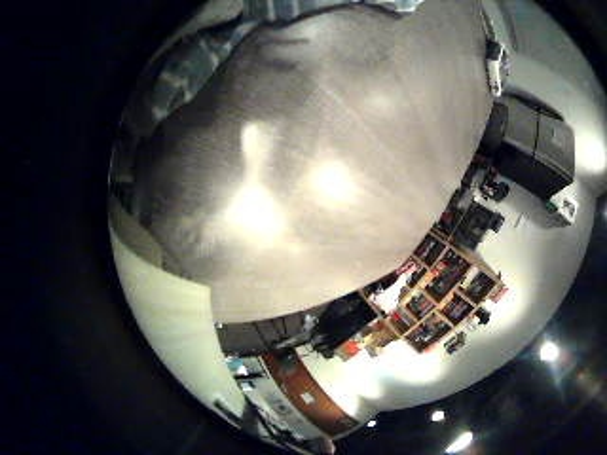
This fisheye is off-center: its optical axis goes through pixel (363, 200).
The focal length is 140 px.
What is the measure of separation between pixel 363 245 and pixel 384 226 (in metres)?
0.045

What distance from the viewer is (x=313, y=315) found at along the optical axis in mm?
1997

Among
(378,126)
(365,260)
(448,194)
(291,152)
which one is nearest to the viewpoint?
(291,152)

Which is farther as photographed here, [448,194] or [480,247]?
[480,247]

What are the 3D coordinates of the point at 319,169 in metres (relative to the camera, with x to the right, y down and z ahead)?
(-0.036, -0.025, 0.110)

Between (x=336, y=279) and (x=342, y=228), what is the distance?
116mm

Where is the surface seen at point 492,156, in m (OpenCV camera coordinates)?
(1.643, -0.565, 1.379)

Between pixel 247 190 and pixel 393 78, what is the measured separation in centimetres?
15.3

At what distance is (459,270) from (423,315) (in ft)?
2.628

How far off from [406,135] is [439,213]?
35.1 centimetres

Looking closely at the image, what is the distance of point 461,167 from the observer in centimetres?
37.4

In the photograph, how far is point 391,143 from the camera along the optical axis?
145 millimetres

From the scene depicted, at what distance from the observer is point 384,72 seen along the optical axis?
0.318 ft

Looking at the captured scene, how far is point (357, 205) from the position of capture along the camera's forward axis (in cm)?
16.0

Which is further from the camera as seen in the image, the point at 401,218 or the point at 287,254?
the point at 401,218

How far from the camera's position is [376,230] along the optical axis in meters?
0.215

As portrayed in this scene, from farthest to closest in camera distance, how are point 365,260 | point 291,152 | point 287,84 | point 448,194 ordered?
point 448,194 → point 365,260 → point 291,152 → point 287,84

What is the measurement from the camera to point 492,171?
4.690 ft

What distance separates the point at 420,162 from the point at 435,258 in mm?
2065

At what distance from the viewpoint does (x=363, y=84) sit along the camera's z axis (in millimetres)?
93

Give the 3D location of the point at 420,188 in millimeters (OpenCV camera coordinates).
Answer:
(99, -21, 242)

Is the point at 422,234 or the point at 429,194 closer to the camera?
the point at 429,194

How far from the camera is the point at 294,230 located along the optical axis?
0.122m
